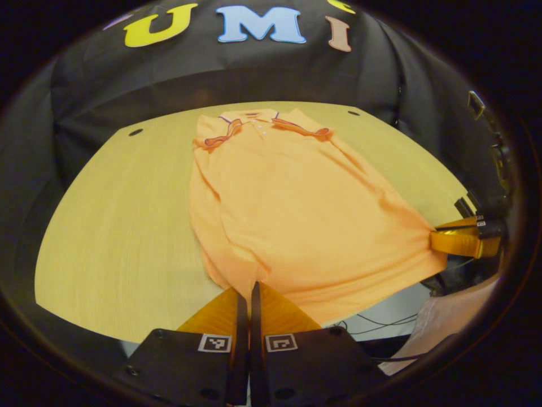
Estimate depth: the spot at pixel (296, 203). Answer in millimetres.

Estimated at 234 millimetres.

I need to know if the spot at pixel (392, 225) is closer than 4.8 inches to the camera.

No

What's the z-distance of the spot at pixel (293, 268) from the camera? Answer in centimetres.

The depth is 16.0 centimetres.

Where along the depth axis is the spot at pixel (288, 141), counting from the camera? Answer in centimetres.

35.8 centimetres, roughly.

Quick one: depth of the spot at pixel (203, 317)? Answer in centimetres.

Estimated at 7.9 centimetres.

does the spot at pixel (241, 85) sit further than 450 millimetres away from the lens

Yes

